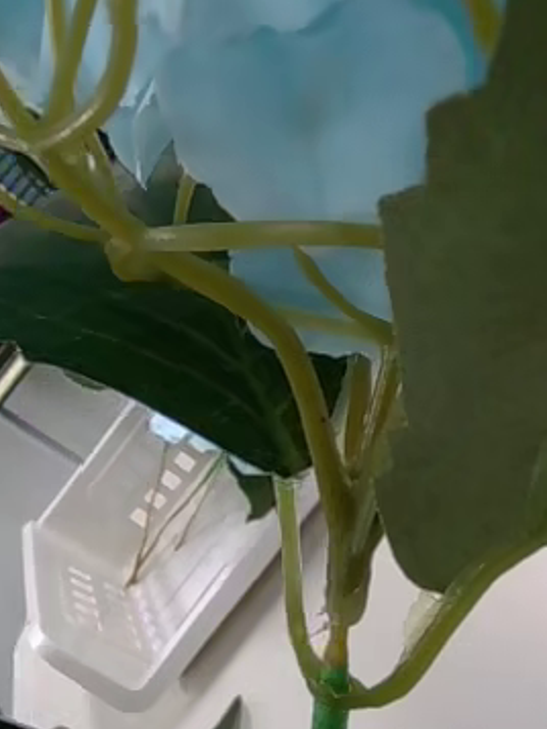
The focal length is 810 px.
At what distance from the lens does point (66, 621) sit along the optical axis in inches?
25.11

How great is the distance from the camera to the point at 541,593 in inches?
16.55

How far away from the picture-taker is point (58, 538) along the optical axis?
0.798 metres

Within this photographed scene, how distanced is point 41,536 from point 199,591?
189mm

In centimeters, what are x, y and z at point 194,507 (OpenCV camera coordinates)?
(-7.9, 14.6, 81.1)

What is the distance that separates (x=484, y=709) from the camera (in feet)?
1.312

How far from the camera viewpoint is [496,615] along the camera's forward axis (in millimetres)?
434

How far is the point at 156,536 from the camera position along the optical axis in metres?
0.819

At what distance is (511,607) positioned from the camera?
43.0 centimetres

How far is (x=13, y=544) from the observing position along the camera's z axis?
2.510 meters

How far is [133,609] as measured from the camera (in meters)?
0.751

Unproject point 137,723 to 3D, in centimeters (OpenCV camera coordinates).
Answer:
(-11.3, 30.0, 65.3)

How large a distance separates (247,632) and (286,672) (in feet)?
0.248

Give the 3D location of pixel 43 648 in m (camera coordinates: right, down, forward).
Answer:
(-0.171, 0.211, 0.588)
